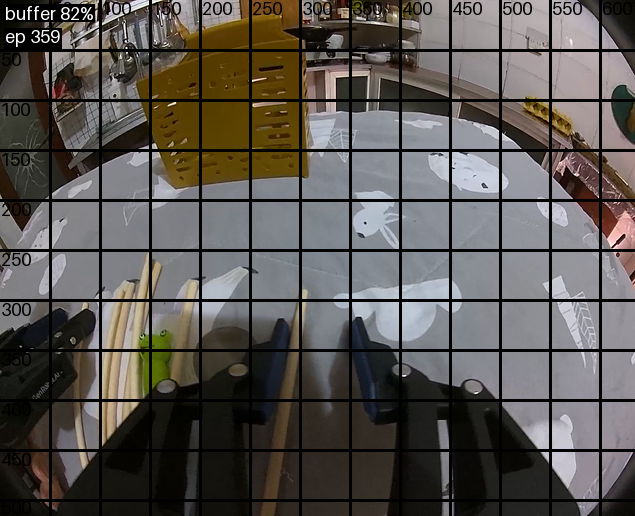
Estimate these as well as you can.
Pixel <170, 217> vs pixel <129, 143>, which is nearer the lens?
pixel <170, 217>
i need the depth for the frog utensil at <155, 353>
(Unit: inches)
4.1 in
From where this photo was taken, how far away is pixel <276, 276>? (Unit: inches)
5.8 in
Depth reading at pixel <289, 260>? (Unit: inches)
6.1 in
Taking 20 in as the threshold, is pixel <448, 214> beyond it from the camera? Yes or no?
no
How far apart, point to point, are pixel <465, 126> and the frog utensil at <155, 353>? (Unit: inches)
19.7 in
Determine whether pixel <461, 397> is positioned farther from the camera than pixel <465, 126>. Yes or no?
no
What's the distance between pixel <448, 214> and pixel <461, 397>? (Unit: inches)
6.2 in
